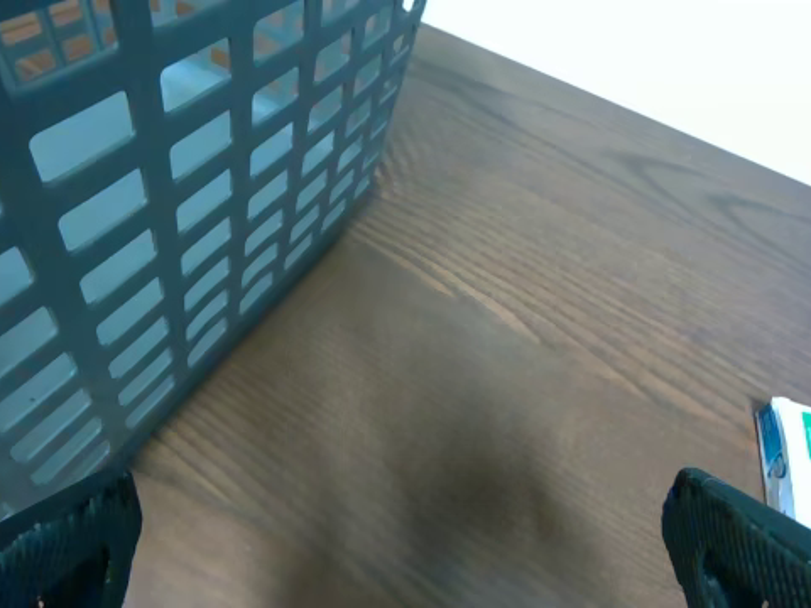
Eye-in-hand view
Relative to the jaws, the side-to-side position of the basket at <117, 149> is 7 cm to the left.
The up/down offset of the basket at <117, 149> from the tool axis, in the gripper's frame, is 5 cm up.
